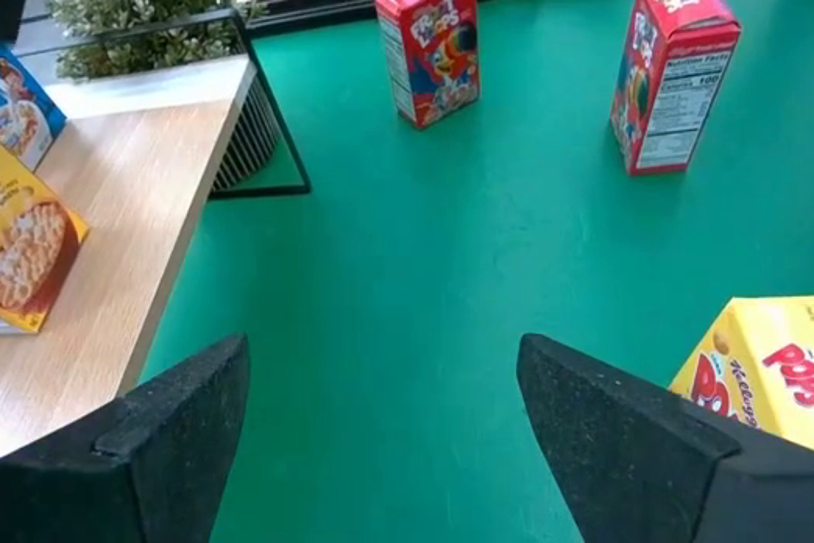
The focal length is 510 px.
Question: left/right distance from the fingertips to the red box at (426,10)
(in millimetres)
Answer: right 58

Question: How far is the yellow box at (757,373) beyond where the jaws currently end, along the gripper axis in millimetres? Number only.
Answer: 72

Question: Which way is the yellow box at (757,373), left or right of the gripper jaws?
Answer: right

Question: Would the red box at (426,10) remain out ahead of the end effector after it moves 200 mm forward?
Answer: yes

Question: Vertically, in the gripper's view, how far is the red box at (426,10) from the jaws' center line in millimetres?
Answer: up 112

